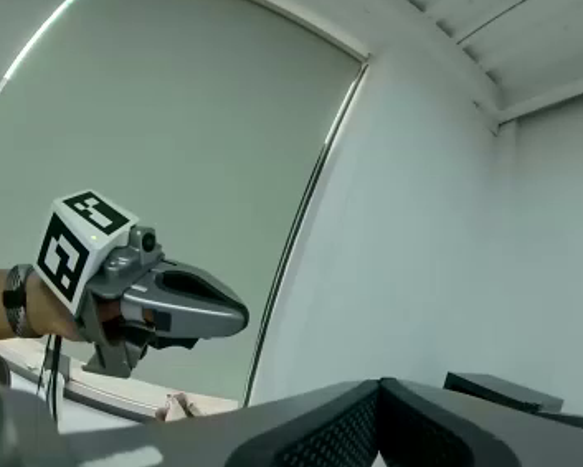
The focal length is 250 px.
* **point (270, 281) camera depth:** 43.4 in
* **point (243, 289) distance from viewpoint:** 42.6 in
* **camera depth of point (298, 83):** 48.0 in
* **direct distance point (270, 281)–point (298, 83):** 38.1 in
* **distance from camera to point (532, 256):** 33.9 in
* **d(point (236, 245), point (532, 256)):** 56.6 in
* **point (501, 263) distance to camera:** 40.7 in
